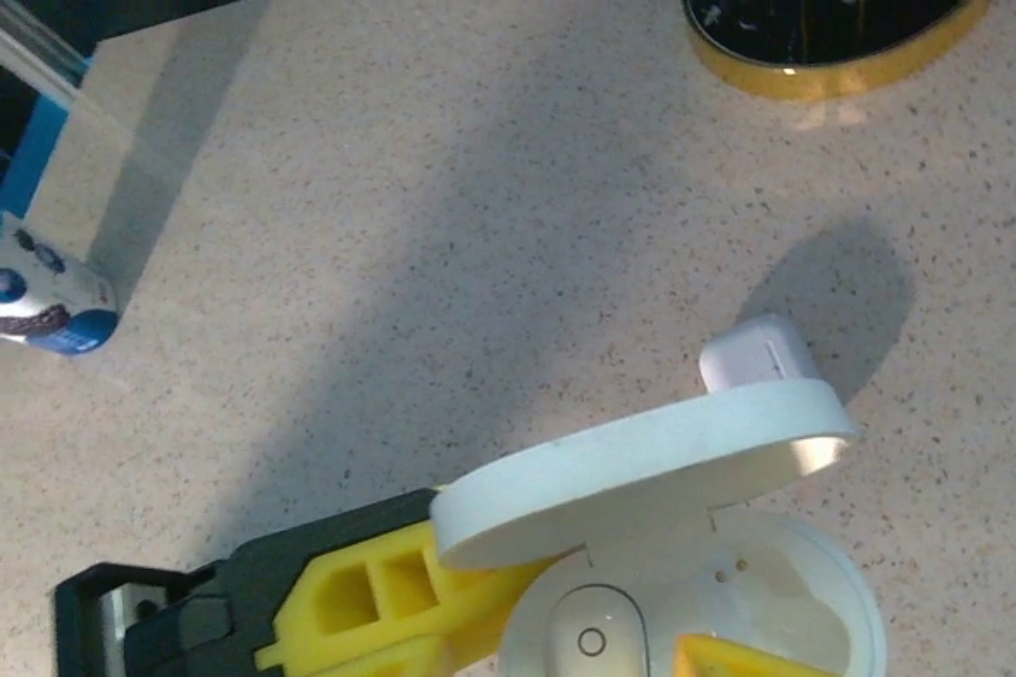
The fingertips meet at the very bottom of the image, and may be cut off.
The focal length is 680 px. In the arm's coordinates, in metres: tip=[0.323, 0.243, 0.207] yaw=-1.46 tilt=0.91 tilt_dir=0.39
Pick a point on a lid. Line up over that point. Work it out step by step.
Lid: pixel (701, 455)
Going straight down, the gripper lands at: (581, 672)
Offset right in the picture ≈ 0.025 m
Offset up in the picture ≈ 0.021 m
Picture right, in the arm's axes = (cos(yaw), sin(yaw)) = (cos(-1.46), sin(-1.46)) = (0.111, -0.994)
Picture up, in the arm's axes = (-sin(yaw), cos(yaw)) = (0.994, 0.111)
Move = offset right · picture right + offset up · picture up = 0.025 · (0.111, -0.994) + 0.021 · (0.994, 0.111) = (0.024, -0.023) m
Target = tip + move = (0.323, 0.243) + (0.024, -0.023) = (0.347, 0.220) m
Distance to move = √(0.024² + (-0.023)²) = 0.033 m
Already lined up (within 0.02 m)? 0.033 ≥ 0.02, so no
